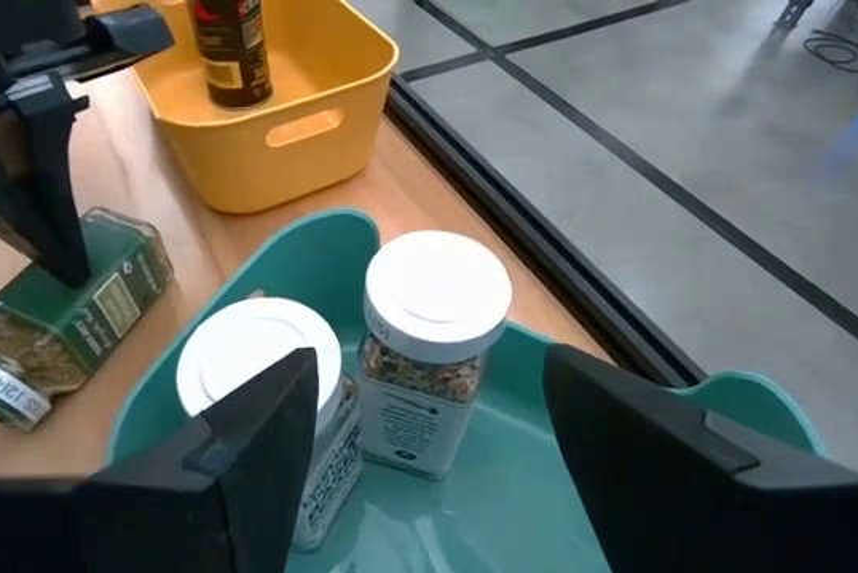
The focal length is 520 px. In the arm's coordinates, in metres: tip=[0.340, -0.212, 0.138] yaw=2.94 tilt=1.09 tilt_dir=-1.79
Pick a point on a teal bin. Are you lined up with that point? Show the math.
Teal bin: pixel (519, 487)
Going straight down, the gripper lands at: (390, 552)
Gap right in the picture ≈ 0.059 m
Gap up in the picture ≈ 0.026 m
Picture right, in the arm's axes = (cos(yaw), sin(yaw)) = (cos(2.94), sin(2.94)) = (-0.980, 0.200)
Picture up, in the arm's axes = (-sin(yaw), cos(yaw)) = (-0.200, -0.980)
Move = gap right × picture right + gap up × picture up = 0.059 × (-0.980, 0.200) + 0.026 × (-0.200, -0.980) = (-0.063, -0.014) m
New position = tip + move = (0.340, -0.212) + (-0.063, -0.014) = (0.277, -0.226) m
Distance to move = √((-0.063)² + (-0.014)²) = 0.065 m
Lined up (within 0.02 m)? 0.065 ≥ 0.02, so no
